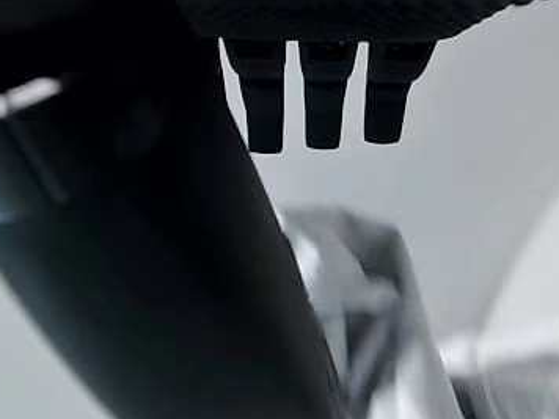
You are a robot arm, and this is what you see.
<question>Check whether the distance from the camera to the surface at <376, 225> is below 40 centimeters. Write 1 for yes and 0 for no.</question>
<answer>1</answer>
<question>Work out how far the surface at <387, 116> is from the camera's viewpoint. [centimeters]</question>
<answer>approximately 15.3 centimeters</answer>
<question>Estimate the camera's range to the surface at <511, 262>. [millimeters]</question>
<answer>approximately 448 millimeters</answer>
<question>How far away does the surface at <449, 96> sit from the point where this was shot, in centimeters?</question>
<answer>approximately 46.6 centimeters</answer>
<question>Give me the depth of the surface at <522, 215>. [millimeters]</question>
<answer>approximately 446 millimeters</answer>
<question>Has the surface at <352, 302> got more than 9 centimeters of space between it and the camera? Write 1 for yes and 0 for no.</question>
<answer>1</answer>
